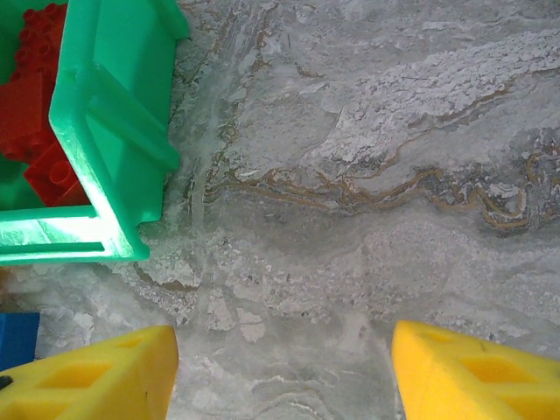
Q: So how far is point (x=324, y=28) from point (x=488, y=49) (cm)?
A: approx 8.7 cm
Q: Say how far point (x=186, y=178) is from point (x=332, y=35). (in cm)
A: approx 11.5 cm
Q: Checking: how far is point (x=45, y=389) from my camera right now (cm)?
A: It's about 6.1 cm away.
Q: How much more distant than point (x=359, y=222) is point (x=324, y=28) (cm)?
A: My estimate is 3.5 cm.
